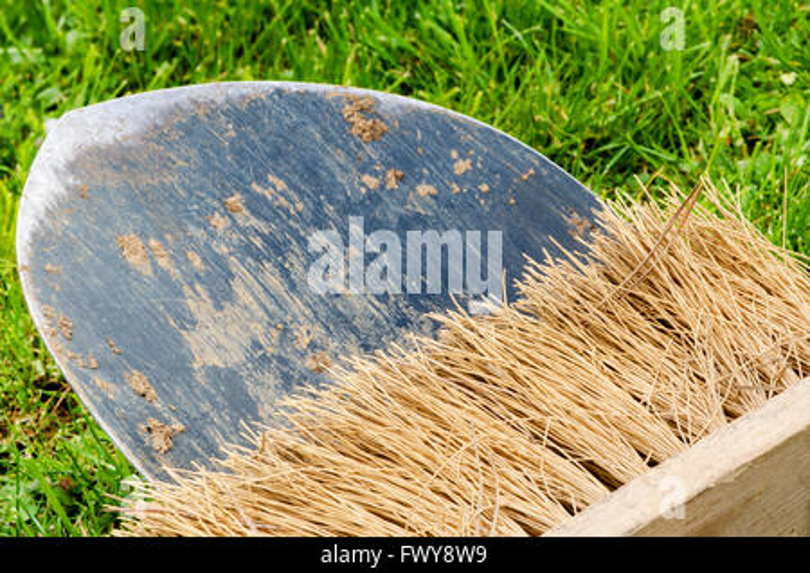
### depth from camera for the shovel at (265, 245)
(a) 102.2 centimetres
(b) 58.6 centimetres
(b)

